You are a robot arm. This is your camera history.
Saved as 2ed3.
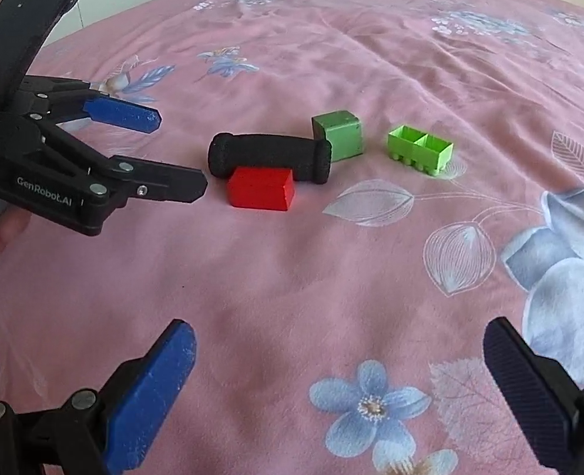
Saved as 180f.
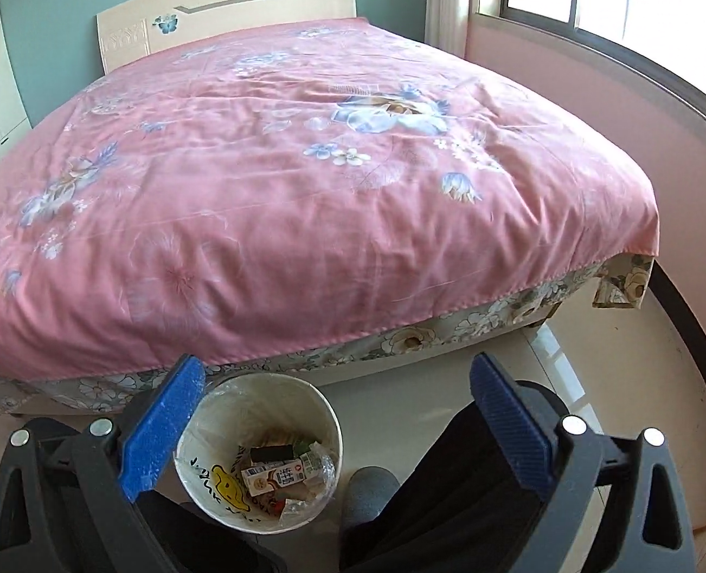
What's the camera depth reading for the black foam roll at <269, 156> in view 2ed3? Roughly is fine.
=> 238 millimetres
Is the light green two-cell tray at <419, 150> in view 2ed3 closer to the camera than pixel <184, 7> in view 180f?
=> yes
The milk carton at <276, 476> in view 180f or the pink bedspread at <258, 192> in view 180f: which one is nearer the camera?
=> the pink bedspread
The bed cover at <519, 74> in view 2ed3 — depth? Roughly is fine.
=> 372 millimetres
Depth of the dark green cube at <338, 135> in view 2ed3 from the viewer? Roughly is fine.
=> 255 millimetres
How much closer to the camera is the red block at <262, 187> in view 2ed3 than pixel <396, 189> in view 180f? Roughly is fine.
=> 137 millimetres
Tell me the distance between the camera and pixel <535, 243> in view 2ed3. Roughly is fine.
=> 182 millimetres
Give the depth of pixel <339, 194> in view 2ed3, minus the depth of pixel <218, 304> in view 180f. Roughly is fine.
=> -100 millimetres
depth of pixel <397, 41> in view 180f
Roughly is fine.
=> 1075 millimetres
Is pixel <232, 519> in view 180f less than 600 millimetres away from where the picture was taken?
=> yes
